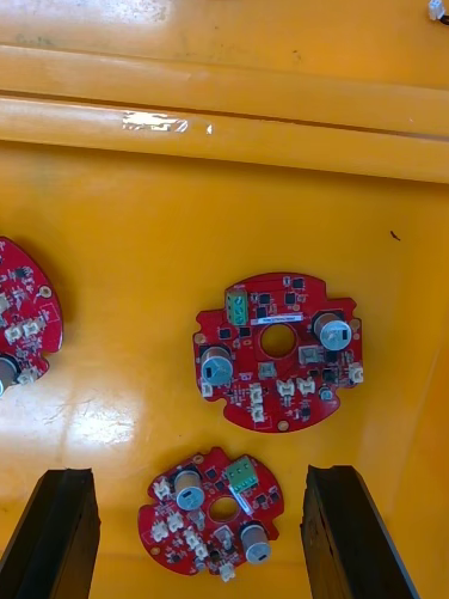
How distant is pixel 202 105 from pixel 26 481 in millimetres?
255

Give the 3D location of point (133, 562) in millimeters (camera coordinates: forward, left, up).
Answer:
(323, 61, -174)

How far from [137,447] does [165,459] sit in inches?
0.74

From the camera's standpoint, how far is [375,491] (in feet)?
1.041

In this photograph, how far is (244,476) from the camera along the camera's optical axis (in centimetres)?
29.1

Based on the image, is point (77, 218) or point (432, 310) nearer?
point (77, 218)

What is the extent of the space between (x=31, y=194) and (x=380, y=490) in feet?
0.914

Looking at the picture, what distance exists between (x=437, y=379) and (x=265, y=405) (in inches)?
4.02

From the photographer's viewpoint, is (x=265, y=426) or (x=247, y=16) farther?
(x=265, y=426)

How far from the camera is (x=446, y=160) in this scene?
0.170 m

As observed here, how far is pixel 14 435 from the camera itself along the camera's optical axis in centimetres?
28.1

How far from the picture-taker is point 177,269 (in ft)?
0.810

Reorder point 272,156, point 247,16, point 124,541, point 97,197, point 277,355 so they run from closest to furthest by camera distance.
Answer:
point 272,156 < point 247,16 < point 97,197 < point 277,355 < point 124,541

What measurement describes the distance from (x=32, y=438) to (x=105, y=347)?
78 millimetres

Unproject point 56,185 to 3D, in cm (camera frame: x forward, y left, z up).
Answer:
(22.6, 8.3, 5.6)

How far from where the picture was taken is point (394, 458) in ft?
1.006

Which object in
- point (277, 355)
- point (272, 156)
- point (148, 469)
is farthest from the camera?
point (148, 469)

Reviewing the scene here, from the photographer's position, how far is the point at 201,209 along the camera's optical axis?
0.772 ft

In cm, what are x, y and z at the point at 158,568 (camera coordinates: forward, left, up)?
(32.2, 4.4, -17.8)

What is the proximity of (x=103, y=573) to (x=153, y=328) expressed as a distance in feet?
0.583

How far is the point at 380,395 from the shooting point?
0.287m

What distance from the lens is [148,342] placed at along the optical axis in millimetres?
262

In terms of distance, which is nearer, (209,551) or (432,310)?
(432,310)
